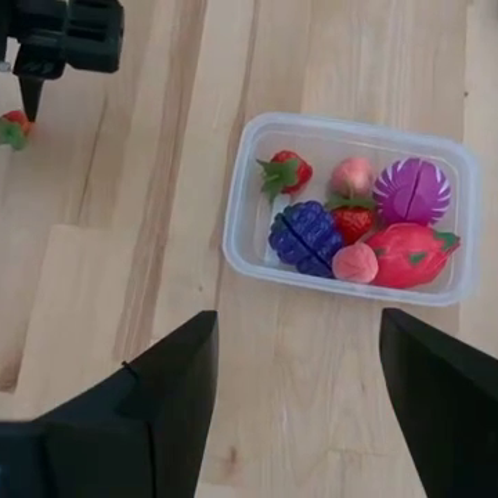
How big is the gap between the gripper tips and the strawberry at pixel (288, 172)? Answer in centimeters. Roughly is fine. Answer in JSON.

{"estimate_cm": 24}

